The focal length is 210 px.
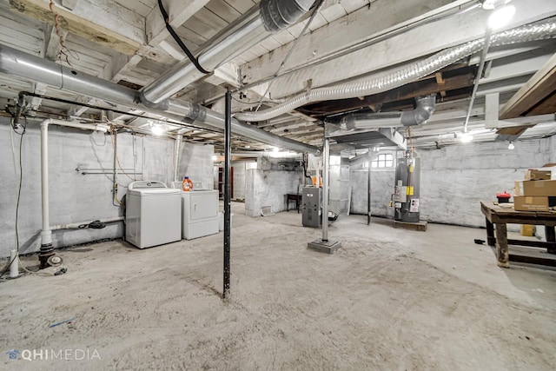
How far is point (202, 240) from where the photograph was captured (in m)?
3.87

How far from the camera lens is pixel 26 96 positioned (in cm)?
229

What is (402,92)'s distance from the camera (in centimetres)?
226

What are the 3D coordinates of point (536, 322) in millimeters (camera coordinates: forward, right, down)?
(1658, 2078, 1104)

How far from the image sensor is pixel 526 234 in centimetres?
426

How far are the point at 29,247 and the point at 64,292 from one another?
1.82 meters

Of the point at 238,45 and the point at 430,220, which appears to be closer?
the point at 238,45

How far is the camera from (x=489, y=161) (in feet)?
16.3

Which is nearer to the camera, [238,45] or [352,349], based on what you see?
[238,45]

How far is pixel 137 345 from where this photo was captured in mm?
1417

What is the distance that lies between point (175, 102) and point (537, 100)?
131 inches

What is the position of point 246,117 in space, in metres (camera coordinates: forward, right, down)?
(2.73, -0.42, -0.90)

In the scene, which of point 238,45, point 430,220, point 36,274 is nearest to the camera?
point 238,45

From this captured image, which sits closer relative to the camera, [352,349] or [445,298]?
[352,349]

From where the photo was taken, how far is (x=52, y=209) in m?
3.19

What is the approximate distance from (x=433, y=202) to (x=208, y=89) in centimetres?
618

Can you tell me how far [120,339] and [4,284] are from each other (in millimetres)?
1901

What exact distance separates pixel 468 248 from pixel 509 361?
2796 mm

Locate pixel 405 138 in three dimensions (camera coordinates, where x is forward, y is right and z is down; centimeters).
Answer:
(447, 276, -102)

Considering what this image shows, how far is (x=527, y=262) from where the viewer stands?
2.76 meters

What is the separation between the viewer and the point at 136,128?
353 cm

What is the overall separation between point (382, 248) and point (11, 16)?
183 inches

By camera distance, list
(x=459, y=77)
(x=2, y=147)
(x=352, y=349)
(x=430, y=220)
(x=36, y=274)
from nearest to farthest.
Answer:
(x=352, y=349) < (x=459, y=77) < (x=36, y=274) < (x=2, y=147) < (x=430, y=220)
